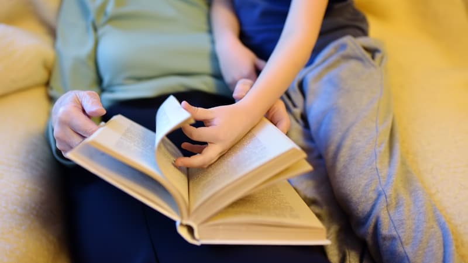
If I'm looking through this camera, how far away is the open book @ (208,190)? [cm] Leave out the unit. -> 49.8
